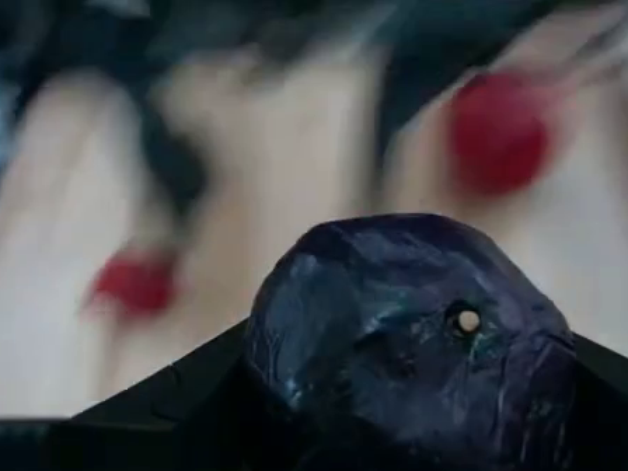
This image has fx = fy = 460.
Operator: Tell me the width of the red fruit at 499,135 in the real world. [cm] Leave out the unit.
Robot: 5.9
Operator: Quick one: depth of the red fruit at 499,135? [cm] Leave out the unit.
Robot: 27.1
